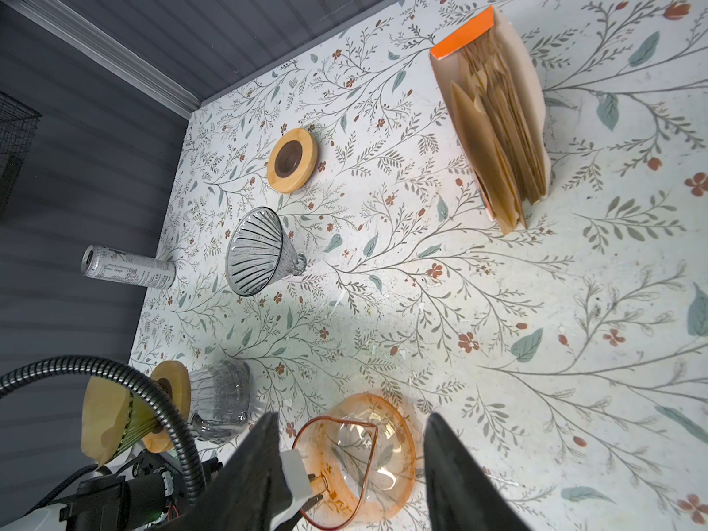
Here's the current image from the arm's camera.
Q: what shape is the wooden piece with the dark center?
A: round, like a disc
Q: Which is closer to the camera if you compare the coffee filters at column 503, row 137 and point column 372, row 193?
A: I'd say the coffee filters at column 503, row 137.
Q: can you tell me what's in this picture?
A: a gripper is over a white surface with a floral vine pattern, with an orange-tinted glass piece near its fingers, a ribbed clear glass, a can, a round wooden piece, a glass vessel with a wooden collar and a box of brown paper filters around it.
